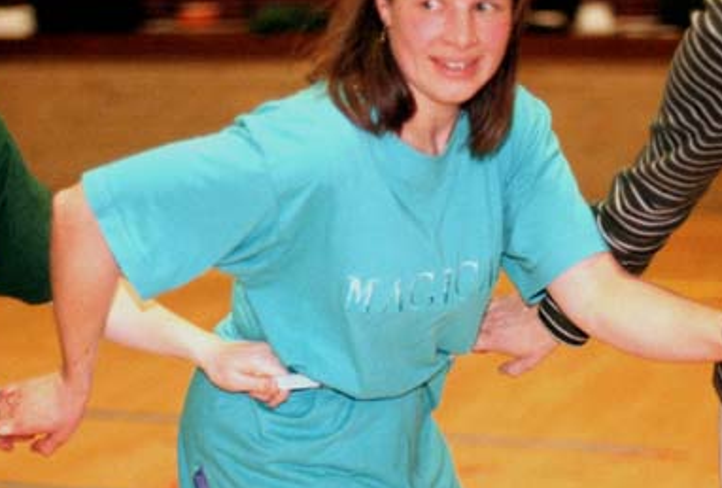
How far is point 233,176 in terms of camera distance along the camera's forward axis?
6.98 feet

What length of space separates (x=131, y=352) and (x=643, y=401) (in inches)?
81.6

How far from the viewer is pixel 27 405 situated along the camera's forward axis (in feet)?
8.28

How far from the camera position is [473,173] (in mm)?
2345

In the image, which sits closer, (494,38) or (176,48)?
(494,38)

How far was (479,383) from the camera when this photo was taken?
6.14 metres

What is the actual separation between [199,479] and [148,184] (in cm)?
54

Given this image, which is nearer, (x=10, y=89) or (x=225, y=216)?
(x=225, y=216)

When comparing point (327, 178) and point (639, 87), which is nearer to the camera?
point (327, 178)

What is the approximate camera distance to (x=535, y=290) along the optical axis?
8.43ft

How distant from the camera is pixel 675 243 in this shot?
831 cm

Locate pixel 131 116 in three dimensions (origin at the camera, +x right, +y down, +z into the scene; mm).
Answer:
(-1326, -736, 9907)

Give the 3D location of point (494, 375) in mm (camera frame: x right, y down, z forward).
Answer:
(487, 480, 6247)

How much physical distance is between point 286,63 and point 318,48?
728 cm

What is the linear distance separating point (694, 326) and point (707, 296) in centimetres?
483

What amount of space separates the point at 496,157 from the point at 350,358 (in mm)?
358

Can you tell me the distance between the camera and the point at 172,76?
983 cm

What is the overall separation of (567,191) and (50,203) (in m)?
0.83

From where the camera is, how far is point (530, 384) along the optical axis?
6.06m

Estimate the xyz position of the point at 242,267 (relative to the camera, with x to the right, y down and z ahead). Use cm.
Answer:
(-16, 3, 225)

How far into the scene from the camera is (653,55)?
9052 millimetres
